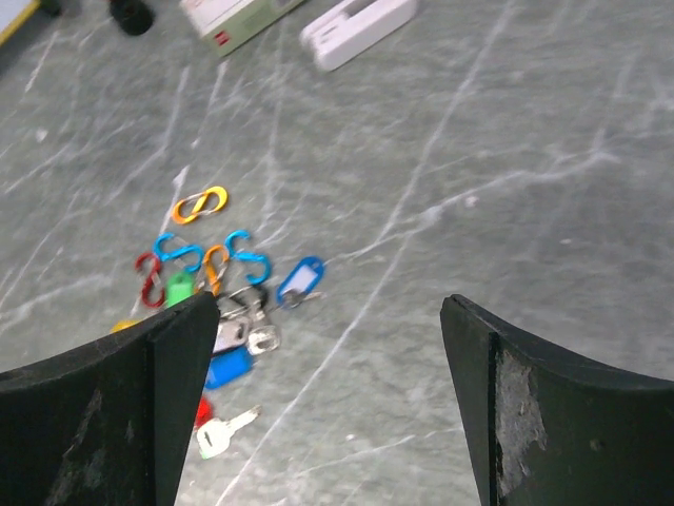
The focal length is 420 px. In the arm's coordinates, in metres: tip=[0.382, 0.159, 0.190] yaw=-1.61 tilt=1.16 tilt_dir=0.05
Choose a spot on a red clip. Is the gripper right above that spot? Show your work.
Red clip: at (153, 281)
Going straight down, the gripper lands at: (386, 332)
Gap right in the image: about -0.204 m
Gap up in the image: about 0.045 m
Image right, in the arm's axes = (cos(yaw), sin(yaw)) = (cos(-1.61), sin(-1.61)) = (-0.039, -0.999)
Image up, in the arm's axes = (-sin(yaw), cos(yaw)) = (0.999, -0.039)
Move = gap right * image right + gap up * image up = -0.204 * (-0.039, -0.999) + 0.045 * (0.999, -0.039) = (0.053, 0.202) m
New position = tip + move = (0.382, 0.159) + (0.053, 0.202) = (0.435, 0.361) m
Length of the move = sqrt(0.053^2 + 0.202^2) = 0.209 m
Lined up (within 0.02 m)? 0.209 >= 0.02, so no
